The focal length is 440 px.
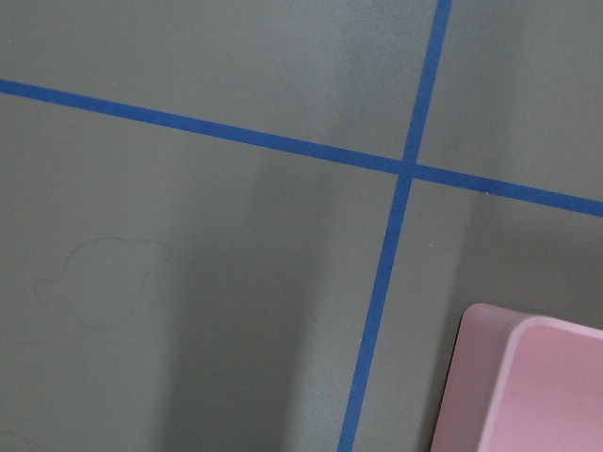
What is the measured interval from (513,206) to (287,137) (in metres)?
0.165

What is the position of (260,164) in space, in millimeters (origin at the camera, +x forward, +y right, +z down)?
(315, -31, -44)

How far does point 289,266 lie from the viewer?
1.024ft

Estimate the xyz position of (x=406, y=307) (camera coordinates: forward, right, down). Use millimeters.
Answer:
(305, 73, 58)

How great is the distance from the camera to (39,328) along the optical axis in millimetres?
322

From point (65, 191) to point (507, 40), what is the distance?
13.24 inches

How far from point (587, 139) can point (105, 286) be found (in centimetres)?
35.6

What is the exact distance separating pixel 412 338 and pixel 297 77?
0.666 ft

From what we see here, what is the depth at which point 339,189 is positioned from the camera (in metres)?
0.311

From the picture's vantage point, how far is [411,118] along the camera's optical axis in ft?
1.011

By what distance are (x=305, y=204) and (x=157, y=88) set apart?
140 mm

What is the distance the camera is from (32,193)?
1.062ft

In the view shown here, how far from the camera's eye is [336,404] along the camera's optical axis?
0.307 metres

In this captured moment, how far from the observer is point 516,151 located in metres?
0.302

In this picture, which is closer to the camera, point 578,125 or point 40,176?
point 578,125

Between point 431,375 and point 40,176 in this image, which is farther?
point 40,176

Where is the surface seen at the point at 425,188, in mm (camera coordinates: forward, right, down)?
(306, 86, -25)

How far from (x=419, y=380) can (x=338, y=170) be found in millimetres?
158

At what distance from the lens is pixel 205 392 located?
0.314m

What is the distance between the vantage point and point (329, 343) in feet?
1.012
